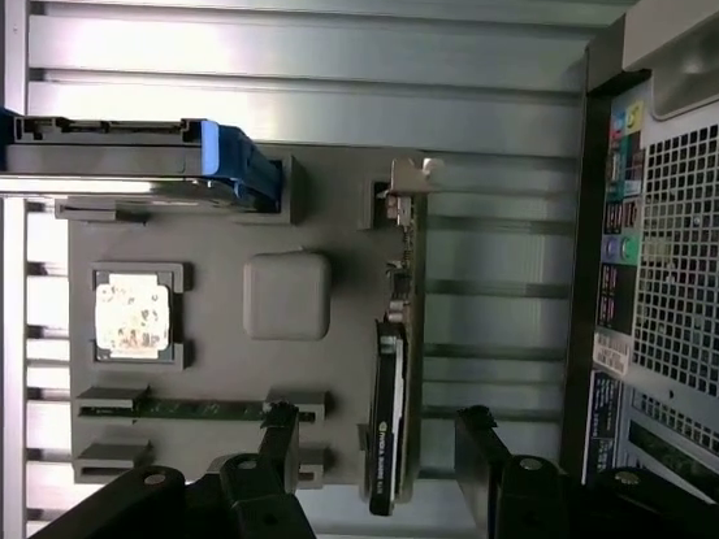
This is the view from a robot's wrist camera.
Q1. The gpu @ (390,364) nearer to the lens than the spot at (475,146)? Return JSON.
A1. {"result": true}

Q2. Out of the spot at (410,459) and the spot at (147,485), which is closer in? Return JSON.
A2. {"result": "spot at (147,485)"}

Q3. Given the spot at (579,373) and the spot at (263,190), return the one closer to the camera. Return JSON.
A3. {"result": "spot at (263,190)"}

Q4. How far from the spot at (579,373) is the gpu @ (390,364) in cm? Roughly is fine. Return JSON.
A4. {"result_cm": 14}

